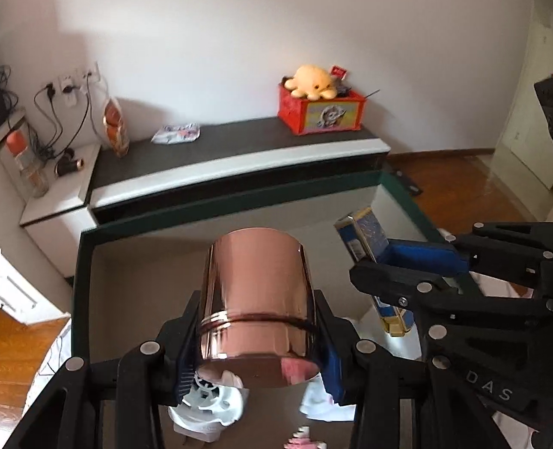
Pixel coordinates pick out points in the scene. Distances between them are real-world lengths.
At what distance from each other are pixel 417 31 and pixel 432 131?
0.790 meters

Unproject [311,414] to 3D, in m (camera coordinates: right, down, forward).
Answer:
(0.024, 0.114, 0.128)

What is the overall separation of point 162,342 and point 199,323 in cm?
1.4

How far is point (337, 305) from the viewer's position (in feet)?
0.659

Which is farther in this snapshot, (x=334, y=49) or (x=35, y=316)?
(x=334, y=49)

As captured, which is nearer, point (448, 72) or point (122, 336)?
point (122, 336)

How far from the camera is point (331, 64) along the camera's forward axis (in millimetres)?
1039

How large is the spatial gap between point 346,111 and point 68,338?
3.714ft

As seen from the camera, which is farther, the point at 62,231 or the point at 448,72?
the point at 448,72

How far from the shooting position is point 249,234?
10.1 cm

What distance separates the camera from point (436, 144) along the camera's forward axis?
67.79 inches

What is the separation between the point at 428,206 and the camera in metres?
1.401

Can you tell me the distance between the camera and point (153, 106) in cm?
89.3

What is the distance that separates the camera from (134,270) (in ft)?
0.660

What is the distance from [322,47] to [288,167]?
24.26 inches

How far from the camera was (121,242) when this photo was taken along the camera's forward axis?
18.2 centimetres

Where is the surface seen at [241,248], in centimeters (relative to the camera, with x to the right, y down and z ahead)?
(-1.3, 0.9, 9.6)

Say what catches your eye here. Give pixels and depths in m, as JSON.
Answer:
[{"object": "large open box", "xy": [83, 290], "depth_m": 0.142}, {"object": "shiny copper-coloured cup", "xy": [259, 311], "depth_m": 0.077}]
